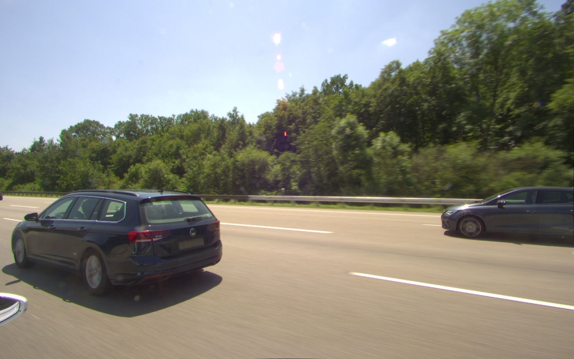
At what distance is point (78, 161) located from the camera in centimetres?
5382

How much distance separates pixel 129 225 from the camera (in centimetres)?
379

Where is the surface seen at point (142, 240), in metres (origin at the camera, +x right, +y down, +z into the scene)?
(-1.72, 0.64, 3.49)

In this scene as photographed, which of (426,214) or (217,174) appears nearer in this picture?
(426,214)

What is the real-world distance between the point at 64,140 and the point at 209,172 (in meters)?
45.6

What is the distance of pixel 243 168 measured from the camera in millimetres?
30901

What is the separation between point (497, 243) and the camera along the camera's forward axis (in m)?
7.66

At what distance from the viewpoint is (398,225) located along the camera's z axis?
1141cm

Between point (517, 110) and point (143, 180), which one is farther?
point (143, 180)

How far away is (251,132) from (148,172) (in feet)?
53.7

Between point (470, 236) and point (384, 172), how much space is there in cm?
1578

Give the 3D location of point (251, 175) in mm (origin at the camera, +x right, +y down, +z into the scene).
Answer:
(-3838, -952, 31294)

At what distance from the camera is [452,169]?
22.5 metres

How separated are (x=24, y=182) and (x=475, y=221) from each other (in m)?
92.1

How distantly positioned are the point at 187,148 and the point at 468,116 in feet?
152

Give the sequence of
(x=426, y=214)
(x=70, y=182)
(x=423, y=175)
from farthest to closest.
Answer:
(x=70, y=182) → (x=423, y=175) → (x=426, y=214)

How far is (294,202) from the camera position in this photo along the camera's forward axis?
2259 cm

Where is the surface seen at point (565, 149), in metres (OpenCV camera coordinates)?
(20.80, -2.56, 21.93)

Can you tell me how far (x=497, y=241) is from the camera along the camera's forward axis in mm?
7940

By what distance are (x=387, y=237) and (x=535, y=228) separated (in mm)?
3674

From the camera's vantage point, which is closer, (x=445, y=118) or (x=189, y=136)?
(x=445, y=118)

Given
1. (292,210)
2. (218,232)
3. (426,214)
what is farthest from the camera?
(292,210)

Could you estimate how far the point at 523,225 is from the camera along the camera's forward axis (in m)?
7.76
